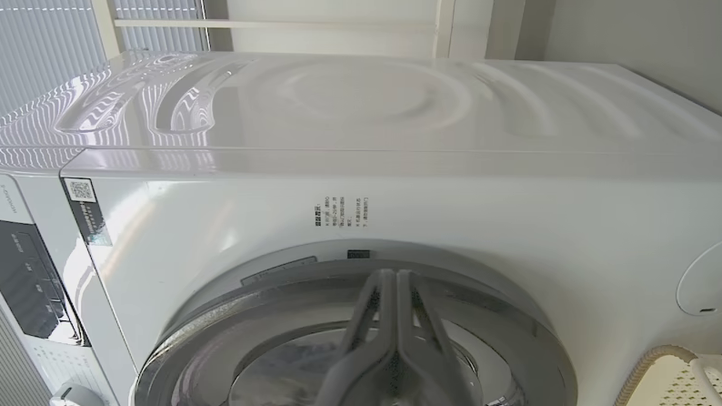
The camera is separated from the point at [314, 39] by 104.4 cm.
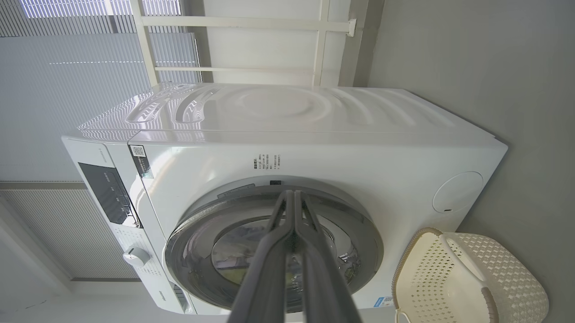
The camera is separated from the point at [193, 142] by 33.2 cm.
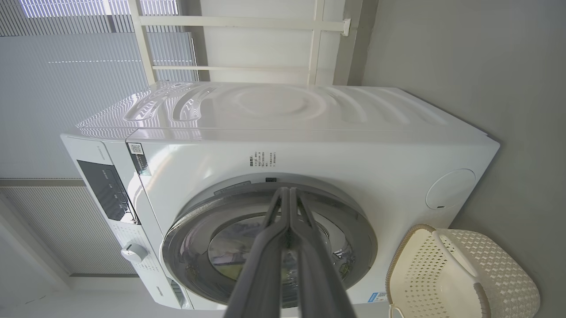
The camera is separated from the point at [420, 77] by 59.4 cm.
